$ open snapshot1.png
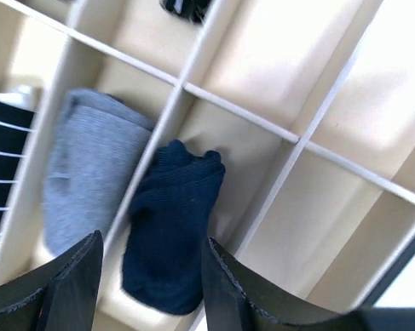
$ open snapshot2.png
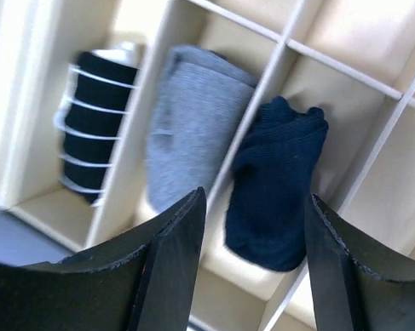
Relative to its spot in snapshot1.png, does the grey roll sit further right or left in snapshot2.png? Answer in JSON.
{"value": "right"}

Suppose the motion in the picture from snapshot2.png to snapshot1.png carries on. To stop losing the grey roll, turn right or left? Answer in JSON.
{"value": "left"}

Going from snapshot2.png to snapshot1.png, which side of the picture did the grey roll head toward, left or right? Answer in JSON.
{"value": "left"}

